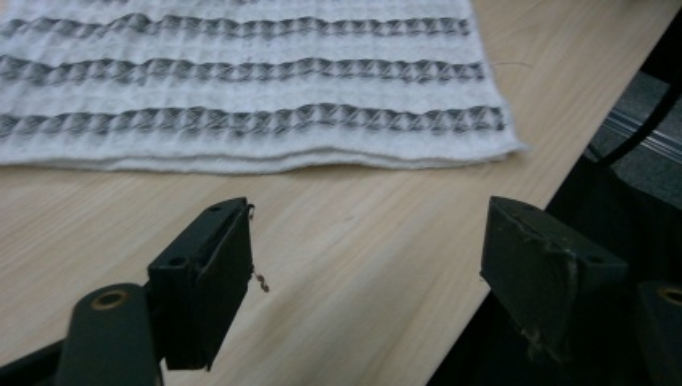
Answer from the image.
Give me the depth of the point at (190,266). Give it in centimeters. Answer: 6.4 centimeters, roughly.
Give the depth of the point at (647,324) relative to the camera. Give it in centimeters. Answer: About 5.5 centimeters.
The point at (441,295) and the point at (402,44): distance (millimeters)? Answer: About 138 millimeters.
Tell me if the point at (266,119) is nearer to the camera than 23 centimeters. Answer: Yes
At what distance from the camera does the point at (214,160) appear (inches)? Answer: It's 6.0 inches away.
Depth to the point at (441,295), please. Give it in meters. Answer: 0.127 meters or so.
